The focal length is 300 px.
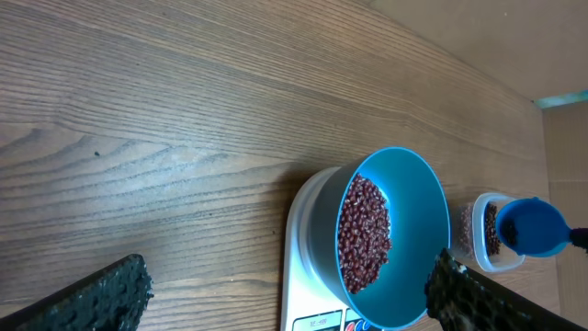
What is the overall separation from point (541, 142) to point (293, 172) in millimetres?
853

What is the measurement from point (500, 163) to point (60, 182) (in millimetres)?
772

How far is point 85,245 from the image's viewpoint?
226 mm

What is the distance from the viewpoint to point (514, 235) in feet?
1.518

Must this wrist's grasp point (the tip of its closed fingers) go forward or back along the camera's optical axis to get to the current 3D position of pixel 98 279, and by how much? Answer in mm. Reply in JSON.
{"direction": "back", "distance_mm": 22}

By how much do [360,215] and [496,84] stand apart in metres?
0.607

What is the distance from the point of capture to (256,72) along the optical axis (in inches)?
12.87

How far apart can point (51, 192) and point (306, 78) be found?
10.82 inches

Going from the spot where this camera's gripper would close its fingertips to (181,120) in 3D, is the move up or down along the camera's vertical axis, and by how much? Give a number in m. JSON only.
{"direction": "up", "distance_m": 0.076}

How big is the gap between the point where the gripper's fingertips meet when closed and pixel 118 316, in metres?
0.051

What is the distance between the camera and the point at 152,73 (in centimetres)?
26.5

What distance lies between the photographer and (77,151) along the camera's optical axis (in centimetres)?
22.9

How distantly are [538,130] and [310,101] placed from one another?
80.5 centimetres

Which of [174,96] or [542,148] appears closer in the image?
[174,96]

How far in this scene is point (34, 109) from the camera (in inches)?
8.53

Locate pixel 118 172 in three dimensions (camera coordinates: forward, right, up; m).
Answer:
(0.243, -0.144, -0.005)

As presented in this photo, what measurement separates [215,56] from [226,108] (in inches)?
2.09

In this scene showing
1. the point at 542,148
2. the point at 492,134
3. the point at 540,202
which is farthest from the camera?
the point at 542,148

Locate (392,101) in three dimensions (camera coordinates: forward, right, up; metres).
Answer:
(0.459, 0.150, 0.100)

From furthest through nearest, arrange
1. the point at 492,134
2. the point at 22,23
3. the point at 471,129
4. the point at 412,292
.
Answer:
the point at 492,134, the point at 471,129, the point at 412,292, the point at 22,23

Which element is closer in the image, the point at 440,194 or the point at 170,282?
the point at 170,282

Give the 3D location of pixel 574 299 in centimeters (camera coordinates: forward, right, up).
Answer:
(77.5, 73.1, -34.8)

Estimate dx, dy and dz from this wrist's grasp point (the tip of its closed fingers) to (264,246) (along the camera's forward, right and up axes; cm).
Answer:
(21.5, -3.1, -5.0)

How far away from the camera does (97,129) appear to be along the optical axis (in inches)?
9.36

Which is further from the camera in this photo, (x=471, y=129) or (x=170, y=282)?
(x=471, y=129)

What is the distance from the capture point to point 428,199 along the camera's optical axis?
1.095ft

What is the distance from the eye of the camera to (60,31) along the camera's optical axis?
9.06 inches
